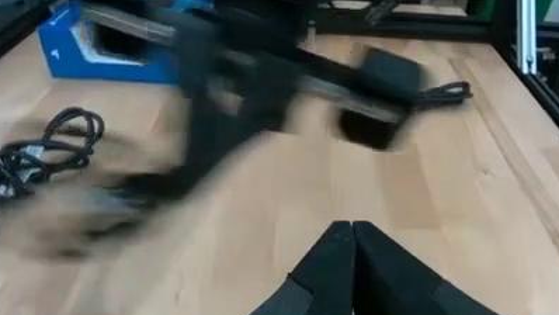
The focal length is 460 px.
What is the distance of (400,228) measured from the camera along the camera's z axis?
1.256 feet

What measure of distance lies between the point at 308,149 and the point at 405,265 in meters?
0.40

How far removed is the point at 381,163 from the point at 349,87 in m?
0.24

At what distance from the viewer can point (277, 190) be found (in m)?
0.42

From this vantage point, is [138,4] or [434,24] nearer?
[138,4]

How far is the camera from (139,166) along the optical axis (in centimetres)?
44.3

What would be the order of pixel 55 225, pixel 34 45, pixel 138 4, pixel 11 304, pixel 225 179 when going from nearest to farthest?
1. pixel 138 4
2. pixel 11 304
3. pixel 55 225
4. pixel 225 179
5. pixel 34 45

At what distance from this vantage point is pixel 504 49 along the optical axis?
0.70 metres

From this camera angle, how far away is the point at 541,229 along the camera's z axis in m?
0.38

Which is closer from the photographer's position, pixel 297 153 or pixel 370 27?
pixel 297 153

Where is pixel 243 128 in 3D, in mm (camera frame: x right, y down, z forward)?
(-17, -14, 220)

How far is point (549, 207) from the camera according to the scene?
40.8 cm

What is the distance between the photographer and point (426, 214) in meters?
0.40

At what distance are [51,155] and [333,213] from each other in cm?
26.5

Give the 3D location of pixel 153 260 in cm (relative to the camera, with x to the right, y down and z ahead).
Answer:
(-9.5, 7.8, 35.0)

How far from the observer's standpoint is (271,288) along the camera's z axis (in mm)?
329

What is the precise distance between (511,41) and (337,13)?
28.1 centimetres

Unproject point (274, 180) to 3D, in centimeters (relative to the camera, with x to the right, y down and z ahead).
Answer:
(-0.4, 2.2, 43.2)

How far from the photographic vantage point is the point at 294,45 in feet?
0.77

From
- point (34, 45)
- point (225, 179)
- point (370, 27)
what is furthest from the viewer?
point (370, 27)

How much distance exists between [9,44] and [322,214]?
522 millimetres

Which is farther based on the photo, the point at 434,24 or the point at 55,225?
the point at 434,24

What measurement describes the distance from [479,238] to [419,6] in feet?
1.94
